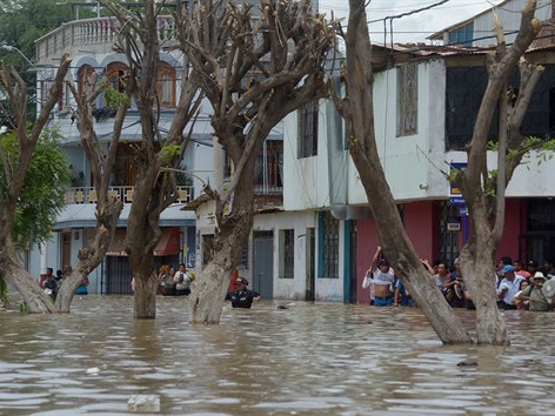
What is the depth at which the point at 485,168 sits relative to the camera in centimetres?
1811

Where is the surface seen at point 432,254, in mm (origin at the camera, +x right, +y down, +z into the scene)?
(3982, 1196, 38361)

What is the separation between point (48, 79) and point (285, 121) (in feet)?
52.0

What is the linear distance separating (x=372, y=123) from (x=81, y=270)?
43.5 ft

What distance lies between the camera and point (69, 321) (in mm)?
26349

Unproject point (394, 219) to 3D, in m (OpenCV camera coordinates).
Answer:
(1.42, 0.14, 18.08)

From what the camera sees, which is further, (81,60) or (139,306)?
(81,60)

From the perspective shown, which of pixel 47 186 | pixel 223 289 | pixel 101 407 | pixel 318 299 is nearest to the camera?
pixel 101 407

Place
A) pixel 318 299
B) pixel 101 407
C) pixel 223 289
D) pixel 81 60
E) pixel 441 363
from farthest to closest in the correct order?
pixel 81 60 → pixel 318 299 → pixel 223 289 → pixel 441 363 → pixel 101 407

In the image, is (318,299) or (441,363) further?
(318,299)

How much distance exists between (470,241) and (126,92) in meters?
11.3

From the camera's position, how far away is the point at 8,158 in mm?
33228

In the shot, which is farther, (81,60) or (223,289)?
(81,60)

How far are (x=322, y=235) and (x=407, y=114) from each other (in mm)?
7967

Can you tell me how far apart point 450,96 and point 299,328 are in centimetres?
1334

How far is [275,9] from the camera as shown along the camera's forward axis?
24.9m

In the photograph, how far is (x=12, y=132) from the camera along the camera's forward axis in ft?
117

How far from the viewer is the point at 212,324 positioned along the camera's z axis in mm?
24513

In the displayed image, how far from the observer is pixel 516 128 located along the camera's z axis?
18815mm

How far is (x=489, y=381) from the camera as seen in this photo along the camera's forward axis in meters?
13.7

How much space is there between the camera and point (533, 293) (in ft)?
107

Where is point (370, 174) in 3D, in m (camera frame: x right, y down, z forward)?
(1.12, -0.40, 17.81)

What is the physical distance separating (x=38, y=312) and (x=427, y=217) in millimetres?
12847
